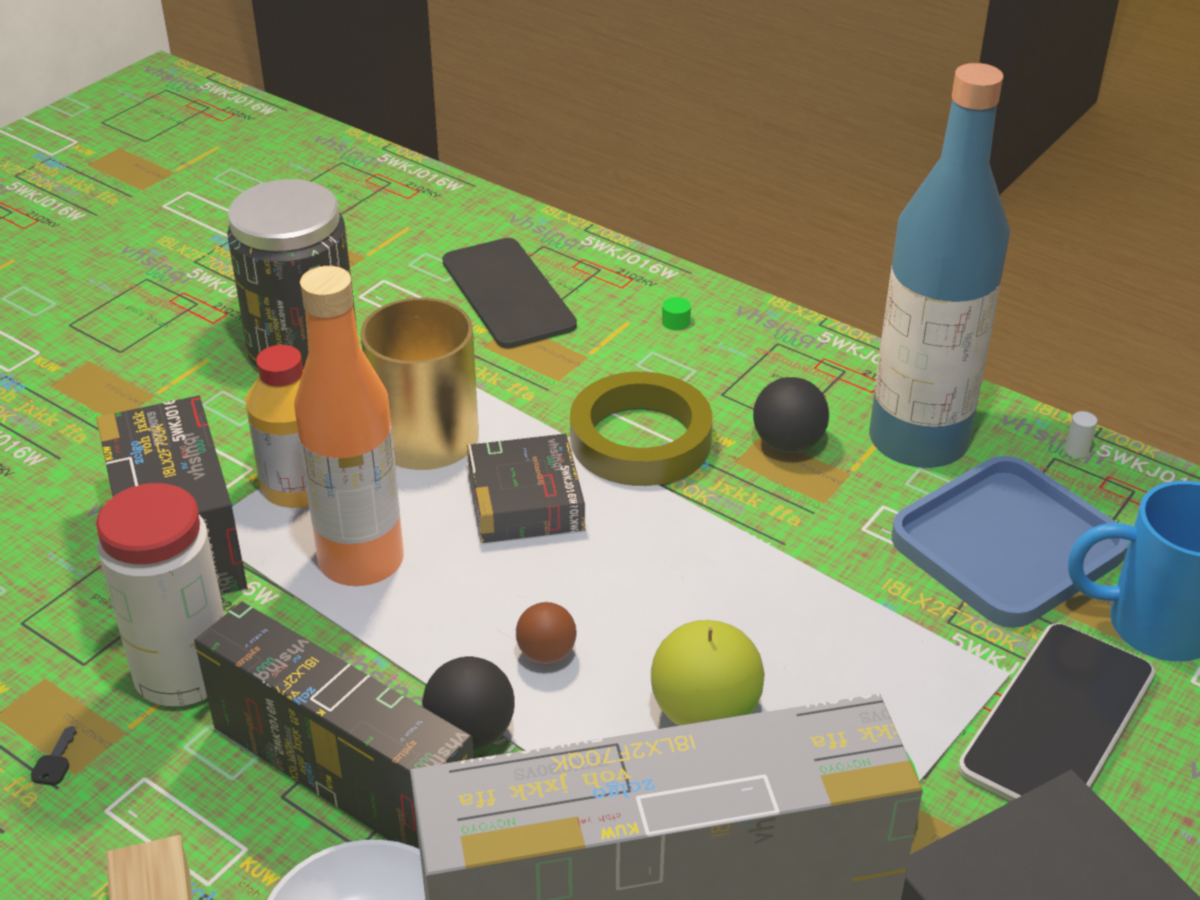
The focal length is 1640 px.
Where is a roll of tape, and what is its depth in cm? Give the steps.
Location: (637, 459)
Edges: (570, 428), (711, 428)
Apparent size = 711 − 570 = 141 px
True size ≈ 10.4 cm
Depth = focal length × true size ÷ apparent size = 1640 × 10.4 ÷ 141 = 121.0 cm
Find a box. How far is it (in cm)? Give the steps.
Location: (525, 488)
Edges: (473, 494), (578, 480)
Apparent size = √((578 − 473)² + (494 − 480)²) = 106 px
True size ≈ 7.5 cm
Depth = focal length × true size ÷ apparent size = 1640 × 7.5 ÷ 106 = 116.0 cm
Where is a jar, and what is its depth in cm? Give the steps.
Location: (159, 587)
Edges: (112, 605), (217, 583)
Apparent size = √((217 − 112)² + (605 − 583)²) = 107 px
True size ≈ 6.2 cm
Depth = focal length × true size ÷ apparent size = 1640 × 6.2 ÷ 107 = 95.0 cm
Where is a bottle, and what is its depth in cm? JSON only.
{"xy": [277, 427], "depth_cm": 113.0}
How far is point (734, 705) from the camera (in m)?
0.98
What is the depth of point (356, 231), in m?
1.46
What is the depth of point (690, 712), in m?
0.98
